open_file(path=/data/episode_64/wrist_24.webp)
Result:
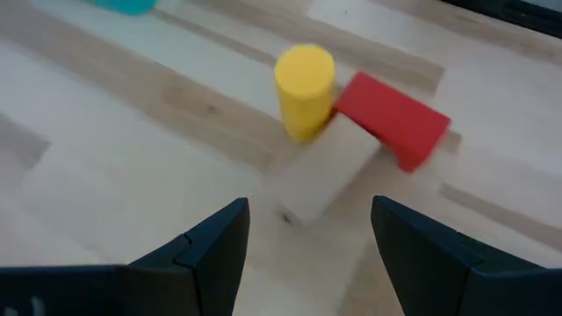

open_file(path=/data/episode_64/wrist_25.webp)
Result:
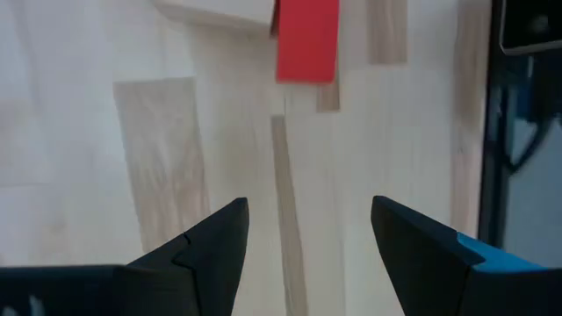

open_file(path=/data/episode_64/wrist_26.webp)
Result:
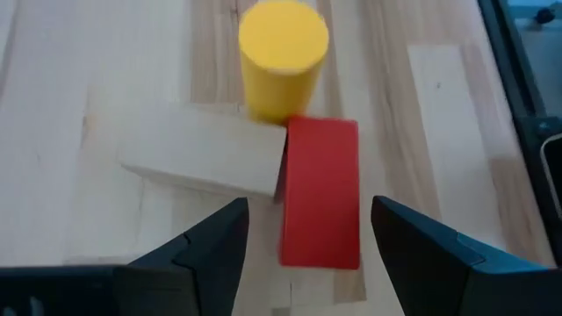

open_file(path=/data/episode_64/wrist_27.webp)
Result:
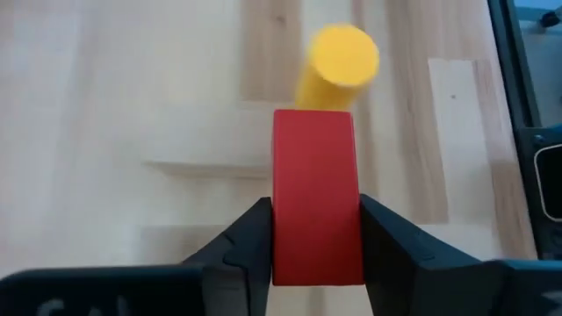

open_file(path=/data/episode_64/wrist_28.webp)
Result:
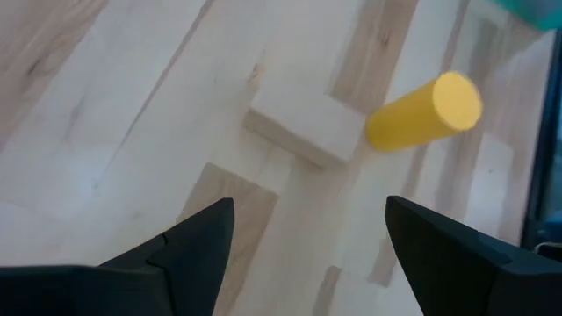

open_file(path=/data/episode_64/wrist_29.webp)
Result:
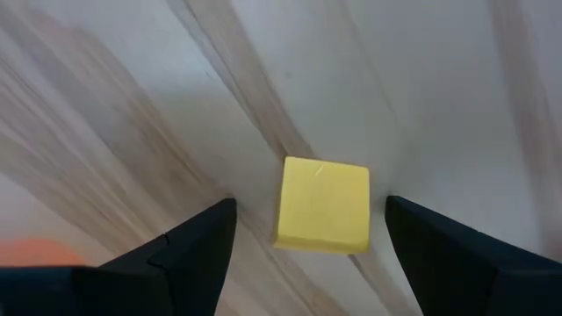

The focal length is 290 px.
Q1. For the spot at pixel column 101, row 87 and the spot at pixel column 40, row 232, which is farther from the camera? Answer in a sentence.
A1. The spot at pixel column 40, row 232 is more distant.

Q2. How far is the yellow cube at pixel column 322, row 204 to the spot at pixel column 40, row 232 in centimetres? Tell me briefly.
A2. About 11.5 cm apart.

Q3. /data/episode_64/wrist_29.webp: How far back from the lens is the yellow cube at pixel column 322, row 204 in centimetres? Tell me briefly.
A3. 10.3 cm from the camera.

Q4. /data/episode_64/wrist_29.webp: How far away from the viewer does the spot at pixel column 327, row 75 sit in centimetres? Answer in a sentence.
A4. The spot at pixel column 327, row 75 sits about 9.5 cm away.

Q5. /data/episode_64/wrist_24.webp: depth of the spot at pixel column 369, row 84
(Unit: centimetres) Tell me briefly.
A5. About 16.6 cm from the camera.

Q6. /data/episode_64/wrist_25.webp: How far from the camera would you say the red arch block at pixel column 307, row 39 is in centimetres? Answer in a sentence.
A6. The red arch block at pixel column 307, row 39 sits about 14.0 cm away.

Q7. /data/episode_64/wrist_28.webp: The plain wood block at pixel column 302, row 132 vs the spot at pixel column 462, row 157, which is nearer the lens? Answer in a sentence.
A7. The nearer one is the plain wood block at pixel column 302, row 132.

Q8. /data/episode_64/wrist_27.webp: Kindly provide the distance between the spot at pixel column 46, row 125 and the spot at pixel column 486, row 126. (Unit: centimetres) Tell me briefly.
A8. 26.9 cm

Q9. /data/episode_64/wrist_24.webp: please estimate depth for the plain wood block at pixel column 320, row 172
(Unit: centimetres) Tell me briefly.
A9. Roughly 15.6 cm.

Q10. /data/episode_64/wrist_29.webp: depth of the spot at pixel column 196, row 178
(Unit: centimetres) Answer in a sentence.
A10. The spot at pixel column 196, row 178 sits about 10.8 cm away.

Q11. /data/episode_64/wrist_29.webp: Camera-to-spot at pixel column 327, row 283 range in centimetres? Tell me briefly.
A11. Maybe 13.0 cm.

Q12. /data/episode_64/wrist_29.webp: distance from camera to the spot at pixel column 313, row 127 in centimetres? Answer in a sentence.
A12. It's about 10.2 cm away.

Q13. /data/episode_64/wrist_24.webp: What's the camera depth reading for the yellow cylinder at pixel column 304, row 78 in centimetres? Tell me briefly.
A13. 13.9 cm.

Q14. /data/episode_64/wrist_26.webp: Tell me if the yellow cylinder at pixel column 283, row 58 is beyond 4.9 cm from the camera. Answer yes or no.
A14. yes

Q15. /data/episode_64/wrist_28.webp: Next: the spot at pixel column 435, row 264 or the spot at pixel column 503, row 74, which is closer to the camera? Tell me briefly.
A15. Closer: the spot at pixel column 435, row 264

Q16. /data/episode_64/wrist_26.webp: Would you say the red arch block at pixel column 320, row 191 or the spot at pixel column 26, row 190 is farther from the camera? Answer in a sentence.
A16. The farther one is the spot at pixel column 26, row 190.

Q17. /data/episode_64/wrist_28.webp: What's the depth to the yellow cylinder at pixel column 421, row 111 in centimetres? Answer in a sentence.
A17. The depth is 14.3 cm.

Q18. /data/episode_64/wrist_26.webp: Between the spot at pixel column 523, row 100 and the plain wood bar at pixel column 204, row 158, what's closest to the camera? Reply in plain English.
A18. Looks like the plain wood bar at pixel column 204, row 158.

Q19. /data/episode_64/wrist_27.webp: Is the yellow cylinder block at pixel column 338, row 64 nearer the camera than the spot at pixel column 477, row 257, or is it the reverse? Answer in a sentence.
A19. The closer one is the yellow cylinder block at pixel column 338, row 64.

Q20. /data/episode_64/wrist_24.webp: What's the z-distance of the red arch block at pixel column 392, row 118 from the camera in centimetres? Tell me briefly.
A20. Roughly 15.9 cm.

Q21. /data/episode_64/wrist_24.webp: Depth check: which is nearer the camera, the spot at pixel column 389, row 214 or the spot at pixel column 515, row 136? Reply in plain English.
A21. The spot at pixel column 389, row 214, by the look of it.

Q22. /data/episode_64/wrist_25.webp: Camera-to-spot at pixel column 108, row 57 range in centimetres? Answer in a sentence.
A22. The depth is 16.2 cm.

